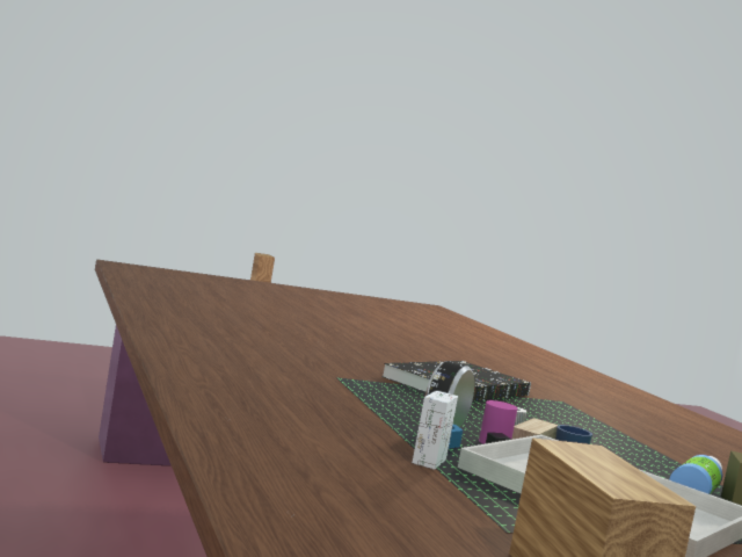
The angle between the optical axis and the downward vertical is 85°.
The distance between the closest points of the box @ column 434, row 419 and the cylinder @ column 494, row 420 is 11 cm.
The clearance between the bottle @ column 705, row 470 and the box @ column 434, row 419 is 25 cm.
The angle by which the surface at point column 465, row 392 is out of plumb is 0°.
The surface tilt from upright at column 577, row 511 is 0°.
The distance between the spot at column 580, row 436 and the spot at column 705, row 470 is 18 cm.
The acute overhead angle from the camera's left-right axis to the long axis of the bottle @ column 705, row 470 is 58°.
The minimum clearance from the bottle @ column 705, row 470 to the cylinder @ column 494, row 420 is 19 cm.
